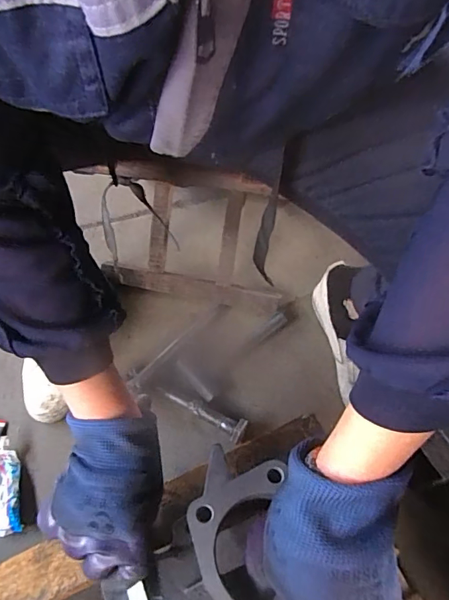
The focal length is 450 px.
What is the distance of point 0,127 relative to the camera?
0.841ft

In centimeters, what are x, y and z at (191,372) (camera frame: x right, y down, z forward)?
(-4.9, 10.7, 63.0)

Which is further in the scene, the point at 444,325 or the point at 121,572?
the point at 121,572

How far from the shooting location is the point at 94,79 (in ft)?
0.596

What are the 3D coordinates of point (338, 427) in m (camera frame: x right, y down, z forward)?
(0.067, 0.079, 0.269)

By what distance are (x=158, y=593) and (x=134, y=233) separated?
58.2 centimetres

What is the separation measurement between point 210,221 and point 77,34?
1.976 ft

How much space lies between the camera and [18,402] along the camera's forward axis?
0.608 metres

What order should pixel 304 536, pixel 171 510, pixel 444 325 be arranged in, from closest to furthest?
pixel 444 325 < pixel 304 536 < pixel 171 510

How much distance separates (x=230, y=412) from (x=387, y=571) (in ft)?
1.154

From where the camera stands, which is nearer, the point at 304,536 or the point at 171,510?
the point at 304,536

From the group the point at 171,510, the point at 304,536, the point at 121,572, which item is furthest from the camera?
the point at 171,510

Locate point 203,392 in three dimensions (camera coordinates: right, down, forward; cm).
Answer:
(-3.0, 13.2, 60.9)

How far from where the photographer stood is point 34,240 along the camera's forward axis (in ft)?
0.994

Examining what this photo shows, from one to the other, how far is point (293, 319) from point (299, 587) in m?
0.457

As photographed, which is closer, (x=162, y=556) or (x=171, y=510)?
(x=162, y=556)

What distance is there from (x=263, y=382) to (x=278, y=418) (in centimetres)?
5.8

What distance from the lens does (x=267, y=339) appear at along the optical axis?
2.204ft

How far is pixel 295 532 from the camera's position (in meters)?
0.258

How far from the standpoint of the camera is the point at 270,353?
66.0cm

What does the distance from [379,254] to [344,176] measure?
6.8cm

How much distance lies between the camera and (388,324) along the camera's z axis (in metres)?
0.246

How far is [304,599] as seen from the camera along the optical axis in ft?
0.804
